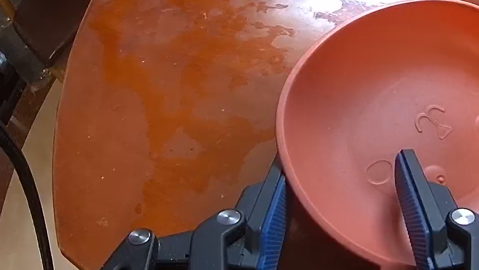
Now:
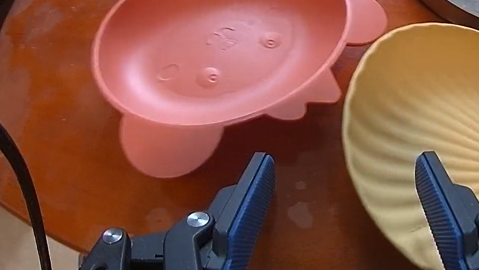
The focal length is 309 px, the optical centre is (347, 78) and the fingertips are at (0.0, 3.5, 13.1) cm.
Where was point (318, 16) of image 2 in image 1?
out of view
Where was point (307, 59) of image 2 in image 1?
out of view
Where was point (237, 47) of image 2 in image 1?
[453, 135]
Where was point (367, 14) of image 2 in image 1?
out of view
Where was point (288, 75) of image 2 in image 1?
out of view
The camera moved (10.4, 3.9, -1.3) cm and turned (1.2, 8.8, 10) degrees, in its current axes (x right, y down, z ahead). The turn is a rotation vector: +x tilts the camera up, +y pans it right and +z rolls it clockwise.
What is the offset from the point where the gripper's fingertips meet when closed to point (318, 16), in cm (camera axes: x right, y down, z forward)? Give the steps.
In image 1: out of view, so can't triangulate
Estimated depth ≈ 18.5 cm
Right of the camera = (x - centre x) × depth / focal length = (318 - 347) × 18.5 / 309 = -1.7 cm
Down from the camera = (y - centre y) × depth / focal length = (16 - 78) × 18.5 / 309 = -3.7 cm
From the fingertips = (right, down, depth) - fingertips = (-1.7, -3.7, 18.5) - (0.0, 3.5, 13.1) = (-1.7, -7.2, 5.4) cm
Between the fingers? no
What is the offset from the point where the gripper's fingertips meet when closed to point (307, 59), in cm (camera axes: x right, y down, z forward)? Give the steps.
In image 1: out of view, so can't triangulate
Estimated depth ≈ 16.6 cm
Right of the camera = (x - centre x) × depth / focal length = (307 - 347) × 16.6 / 309 = -2.1 cm
Down from the camera = (y - centre y) × depth / focal length = (59 - 78) × 16.6 / 309 = -1.0 cm
From the fingertips = (right, down, depth) - fingertips = (-2.1, -1.0, 16.6) - (0.0, 3.5, 13.1) = (-2.1, -4.5, 3.5) cm
Between the fingers? no
